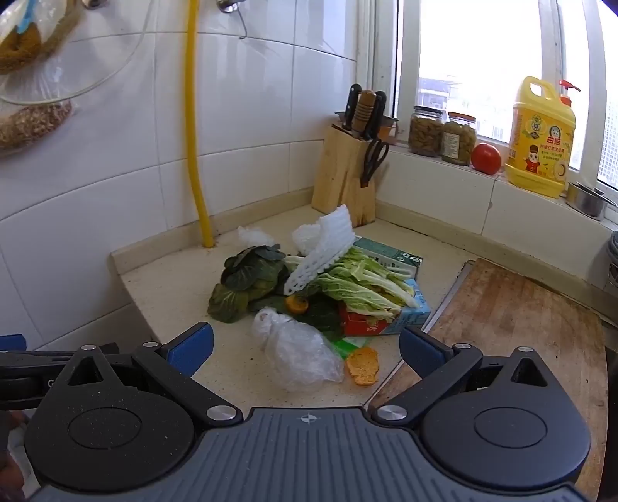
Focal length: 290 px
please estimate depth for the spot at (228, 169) I'd say 21.8 in.
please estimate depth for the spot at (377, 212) I'd say 27.0 in.
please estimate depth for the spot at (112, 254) I'd say 16.4 in.
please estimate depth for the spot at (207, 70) I'd say 16.5 in.
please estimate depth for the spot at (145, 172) I'd say 16.7 in.
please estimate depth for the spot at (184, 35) I'd say 13.8 in.
